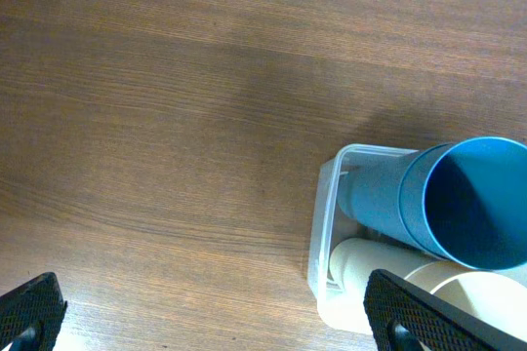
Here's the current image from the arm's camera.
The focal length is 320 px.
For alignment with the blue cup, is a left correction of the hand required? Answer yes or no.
no
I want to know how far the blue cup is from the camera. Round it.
around 0.30 metres
